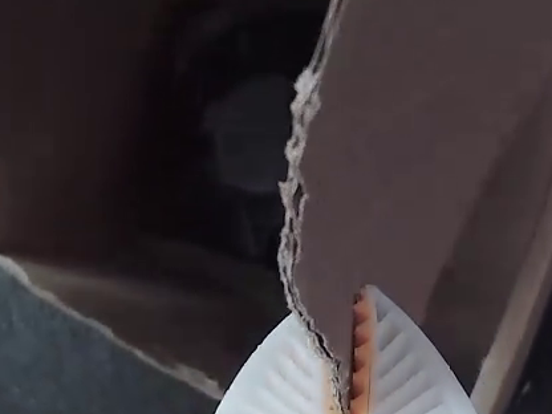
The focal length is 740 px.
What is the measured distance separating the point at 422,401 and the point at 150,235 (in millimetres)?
191

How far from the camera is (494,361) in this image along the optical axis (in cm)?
15.8

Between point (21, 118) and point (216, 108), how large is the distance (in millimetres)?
75

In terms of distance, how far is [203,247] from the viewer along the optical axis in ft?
0.916

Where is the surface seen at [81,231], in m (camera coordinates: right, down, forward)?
(-0.077, 0.010, 0.280)

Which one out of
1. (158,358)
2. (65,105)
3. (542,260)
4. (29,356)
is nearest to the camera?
(542,260)

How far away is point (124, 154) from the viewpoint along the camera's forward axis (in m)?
0.286

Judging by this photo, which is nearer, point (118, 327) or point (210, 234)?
point (118, 327)

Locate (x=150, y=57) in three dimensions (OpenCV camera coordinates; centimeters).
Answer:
(-4.9, -5.8, 27.5)

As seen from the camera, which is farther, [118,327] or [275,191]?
[275,191]

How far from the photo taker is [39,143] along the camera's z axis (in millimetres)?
253

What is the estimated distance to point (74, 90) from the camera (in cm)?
25.7

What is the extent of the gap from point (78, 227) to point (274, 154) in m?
0.084

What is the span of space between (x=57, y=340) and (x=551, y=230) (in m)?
0.246

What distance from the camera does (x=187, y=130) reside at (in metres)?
0.279

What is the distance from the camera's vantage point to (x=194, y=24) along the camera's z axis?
0.274 m

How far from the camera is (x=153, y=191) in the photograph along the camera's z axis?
0.947ft

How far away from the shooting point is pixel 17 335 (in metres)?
0.340

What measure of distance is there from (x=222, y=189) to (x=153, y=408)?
10.3cm

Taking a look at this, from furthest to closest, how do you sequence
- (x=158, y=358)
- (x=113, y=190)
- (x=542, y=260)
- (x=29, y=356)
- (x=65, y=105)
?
(x=29, y=356)
(x=113, y=190)
(x=65, y=105)
(x=158, y=358)
(x=542, y=260)

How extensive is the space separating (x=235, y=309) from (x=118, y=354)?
8.9 cm

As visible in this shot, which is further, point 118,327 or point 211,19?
point 211,19

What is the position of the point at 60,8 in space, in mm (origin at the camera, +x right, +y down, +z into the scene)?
(-76, -68, 235)
